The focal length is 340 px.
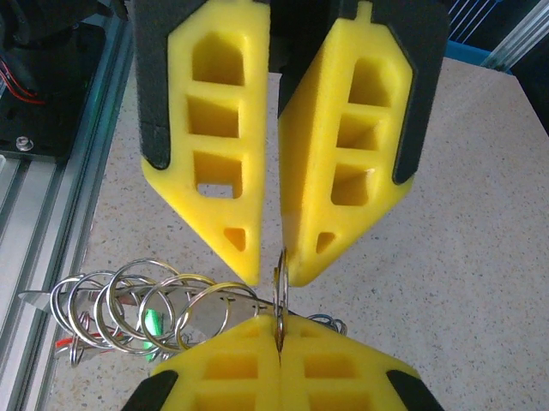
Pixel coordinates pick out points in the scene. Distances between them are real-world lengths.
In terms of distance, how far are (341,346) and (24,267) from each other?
0.976 feet

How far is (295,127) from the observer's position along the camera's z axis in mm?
95

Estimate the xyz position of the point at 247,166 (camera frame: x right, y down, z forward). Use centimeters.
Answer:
(-0.6, -0.9, 7.2)

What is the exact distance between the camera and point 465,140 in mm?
526

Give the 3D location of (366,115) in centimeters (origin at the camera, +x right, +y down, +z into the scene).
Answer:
(2.0, -2.1, 7.5)

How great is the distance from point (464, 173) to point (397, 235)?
18.1cm

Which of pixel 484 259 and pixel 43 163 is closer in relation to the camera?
pixel 43 163

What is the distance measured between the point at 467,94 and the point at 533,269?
0.326 meters

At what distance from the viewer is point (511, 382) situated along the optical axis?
34.8 centimetres

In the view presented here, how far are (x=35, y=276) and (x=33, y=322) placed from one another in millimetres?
37

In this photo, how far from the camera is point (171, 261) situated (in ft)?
1.009

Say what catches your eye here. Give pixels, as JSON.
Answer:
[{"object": "keyring", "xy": [280, 300]}]

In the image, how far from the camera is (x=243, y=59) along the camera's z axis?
6.8cm

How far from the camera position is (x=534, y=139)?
589 millimetres

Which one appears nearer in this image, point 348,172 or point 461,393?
point 348,172

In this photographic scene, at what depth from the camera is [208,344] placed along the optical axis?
0.239ft

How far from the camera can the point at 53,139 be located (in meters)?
0.320

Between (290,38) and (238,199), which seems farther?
(290,38)
